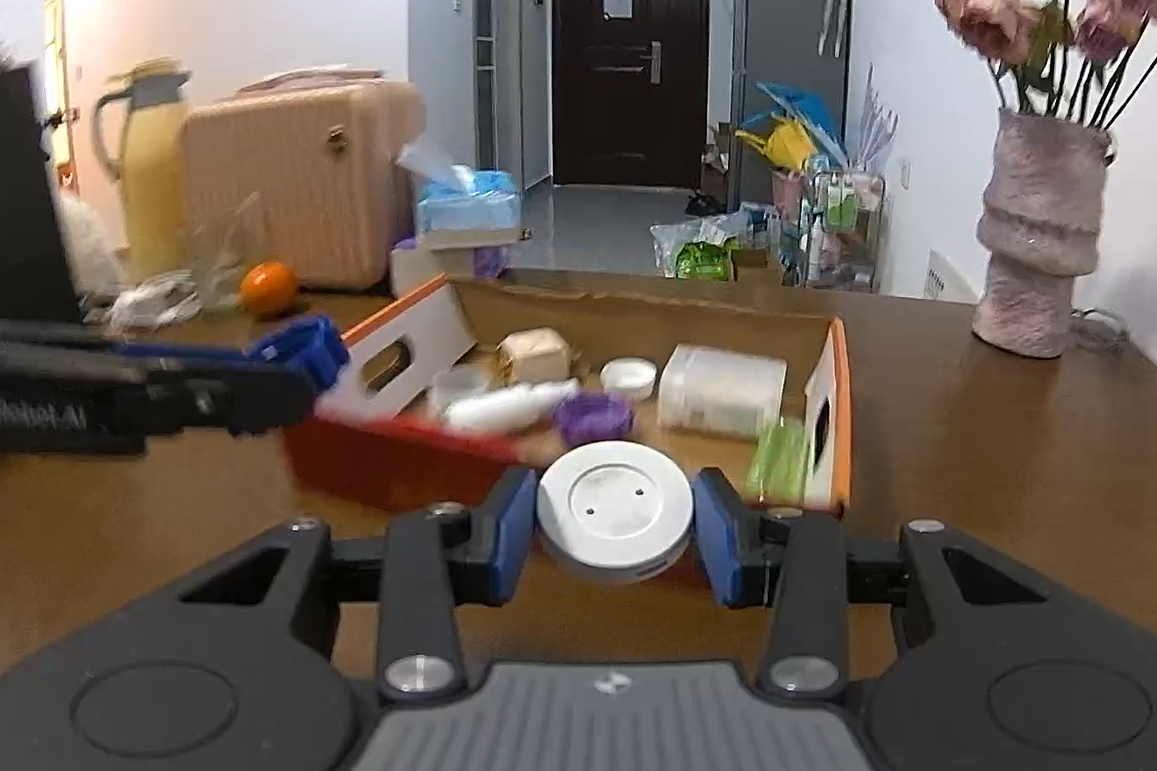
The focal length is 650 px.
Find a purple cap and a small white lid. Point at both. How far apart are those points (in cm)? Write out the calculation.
Purple cap: pixel (586, 417), depth ≈ 43.2 cm
Small white lid: pixel (610, 505), depth ≈ 13.8 cm
Difference across the image ≈ 2.8 cm
Depth difference = 43.2 - 13.8 = 29.4 cm
Distance = √(difference across the image² + depth difference²) = √(2.8² + 29.4²) = 29.5 cm
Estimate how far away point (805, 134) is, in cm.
260.4
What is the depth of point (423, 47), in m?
2.797
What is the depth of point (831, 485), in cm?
28.9
